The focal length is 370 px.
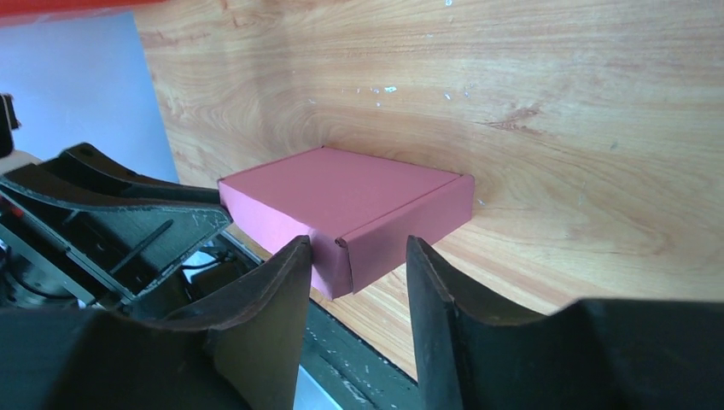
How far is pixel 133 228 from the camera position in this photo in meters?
0.223

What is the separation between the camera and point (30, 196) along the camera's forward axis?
0.203 m

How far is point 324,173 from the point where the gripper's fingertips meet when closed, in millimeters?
71

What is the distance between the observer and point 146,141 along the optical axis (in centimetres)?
62.9

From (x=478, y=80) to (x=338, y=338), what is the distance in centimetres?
27.3

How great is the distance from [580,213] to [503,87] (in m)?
0.060

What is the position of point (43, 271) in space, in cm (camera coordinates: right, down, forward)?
(-19.9, 4.3, 22.9)

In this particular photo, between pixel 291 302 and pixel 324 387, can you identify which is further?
pixel 324 387

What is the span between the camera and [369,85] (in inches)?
8.38

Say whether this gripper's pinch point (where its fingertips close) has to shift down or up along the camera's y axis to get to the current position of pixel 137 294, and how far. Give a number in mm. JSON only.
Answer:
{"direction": "down", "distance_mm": 39}

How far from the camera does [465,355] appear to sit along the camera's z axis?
6.6 cm

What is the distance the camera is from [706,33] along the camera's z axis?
104 mm

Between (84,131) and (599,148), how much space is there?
2.253 feet

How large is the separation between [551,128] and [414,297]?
0.086 m

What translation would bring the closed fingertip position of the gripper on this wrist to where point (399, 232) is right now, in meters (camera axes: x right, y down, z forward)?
(0.023, -0.006, 0.004)

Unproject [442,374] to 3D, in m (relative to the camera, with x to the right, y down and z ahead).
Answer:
(0.020, 0.040, 0.084)

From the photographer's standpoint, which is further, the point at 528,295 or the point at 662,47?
the point at 528,295

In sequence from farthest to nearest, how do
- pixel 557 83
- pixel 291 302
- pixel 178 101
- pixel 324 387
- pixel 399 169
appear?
1. pixel 178 101
2. pixel 324 387
3. pixel 399 169
4. pixel 557 83
5. pixel 291 302

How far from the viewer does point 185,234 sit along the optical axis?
0.226 meters

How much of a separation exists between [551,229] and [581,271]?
2.1cm

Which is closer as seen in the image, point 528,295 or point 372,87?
point 528,295

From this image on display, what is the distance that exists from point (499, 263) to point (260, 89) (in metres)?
0.238

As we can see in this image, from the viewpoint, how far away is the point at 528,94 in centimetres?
14.7

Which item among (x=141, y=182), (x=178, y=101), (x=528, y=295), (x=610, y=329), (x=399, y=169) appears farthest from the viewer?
(x=178, y=101)

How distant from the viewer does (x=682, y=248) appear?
0.124 meters

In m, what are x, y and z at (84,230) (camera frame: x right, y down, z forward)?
(-0.166, 0.017, 0.220)

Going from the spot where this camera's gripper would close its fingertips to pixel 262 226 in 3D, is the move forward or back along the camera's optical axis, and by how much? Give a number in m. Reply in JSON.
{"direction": "forward", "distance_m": 0.037}
